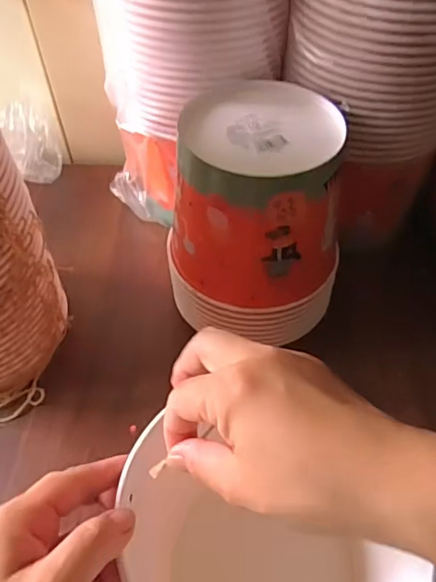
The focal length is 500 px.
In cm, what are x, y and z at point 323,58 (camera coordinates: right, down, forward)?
(8.3, -18.3, 39.4)

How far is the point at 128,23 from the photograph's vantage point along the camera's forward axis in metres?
0.409

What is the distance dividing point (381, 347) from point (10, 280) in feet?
1.094

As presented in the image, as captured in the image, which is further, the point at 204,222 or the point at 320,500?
the point at 204,222

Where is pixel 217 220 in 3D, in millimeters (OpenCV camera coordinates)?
(0, -54, 385)

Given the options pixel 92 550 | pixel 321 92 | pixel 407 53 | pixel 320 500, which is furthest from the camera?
pixel 321 92

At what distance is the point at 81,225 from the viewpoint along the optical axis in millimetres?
609

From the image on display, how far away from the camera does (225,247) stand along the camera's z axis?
1.309 feet

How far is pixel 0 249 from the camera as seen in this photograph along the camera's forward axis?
372 millimetres

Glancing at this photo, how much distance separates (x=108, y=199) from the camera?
633mm

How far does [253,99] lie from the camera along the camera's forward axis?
0.432 m

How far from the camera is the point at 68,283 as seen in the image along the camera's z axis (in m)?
0.541

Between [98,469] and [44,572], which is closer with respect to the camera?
[44,572]

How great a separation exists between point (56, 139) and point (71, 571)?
1.923ft

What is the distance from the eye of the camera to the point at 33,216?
41.9cm

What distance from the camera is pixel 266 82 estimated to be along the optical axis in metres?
0.443

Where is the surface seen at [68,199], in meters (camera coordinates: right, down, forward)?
(-0.189, -0.116, 0.637)

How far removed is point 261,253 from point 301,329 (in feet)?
0.417

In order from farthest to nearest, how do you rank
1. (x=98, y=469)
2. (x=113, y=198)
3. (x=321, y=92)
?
1. (x=113, y=198)
2. (x=321, y=92)
3. (x=98, y=469)

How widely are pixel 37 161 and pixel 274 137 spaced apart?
395mm

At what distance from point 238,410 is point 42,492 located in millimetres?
110

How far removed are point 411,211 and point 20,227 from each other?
1.176 feet

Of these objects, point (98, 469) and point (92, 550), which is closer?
point (92, 550)
